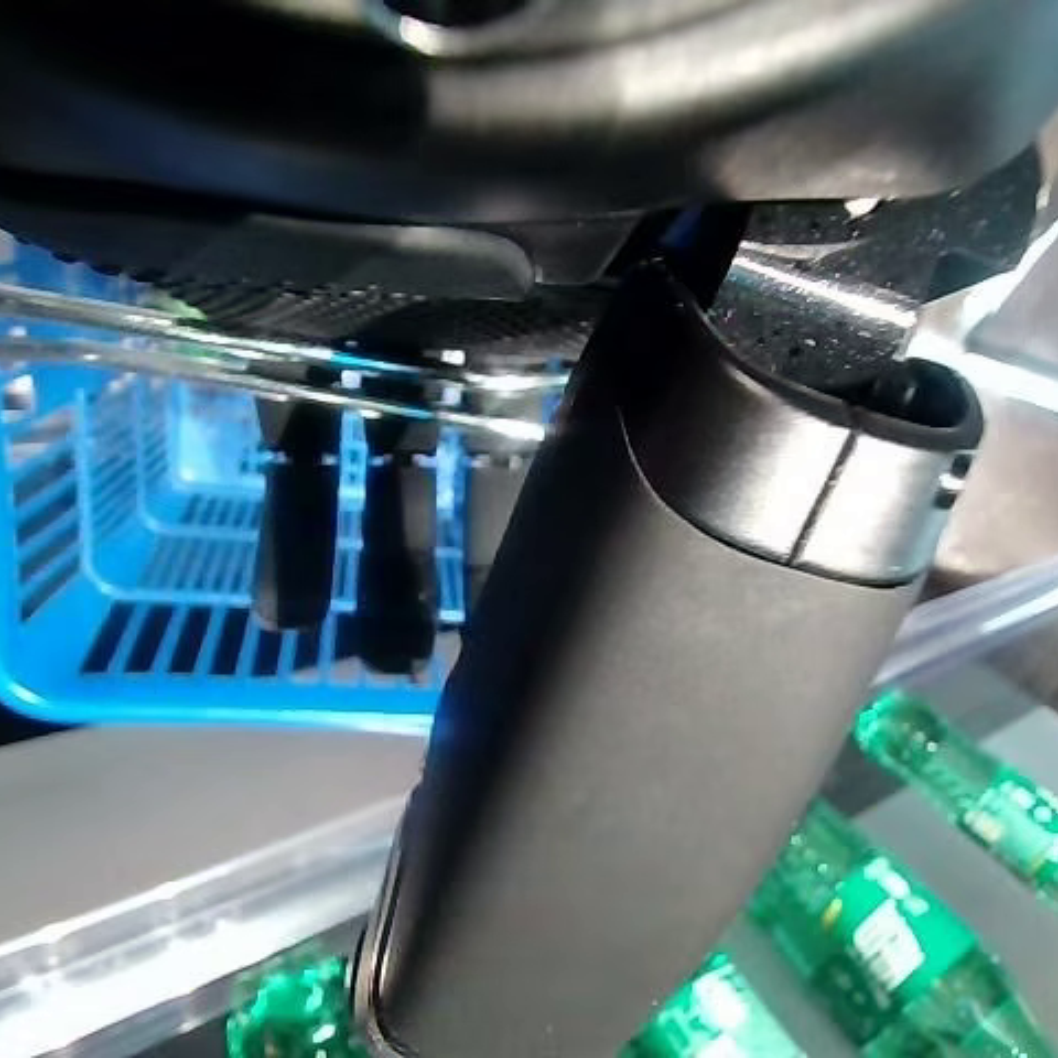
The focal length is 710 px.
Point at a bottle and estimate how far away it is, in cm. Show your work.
Position in the image: (898, 968)
Edge pixels: (833, 1015), (952, 913)
Apparent span = sqrt((952 - 833)^2 + (1015 - 913)^2) = 157 px
True span ≈ 8.7 cm
Depth = focal length * true span / apparent span = 710 * 8.7 / 157 = 39.3 cm
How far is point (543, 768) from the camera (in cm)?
7.2
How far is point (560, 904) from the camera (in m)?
0.078
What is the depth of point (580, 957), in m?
0.081
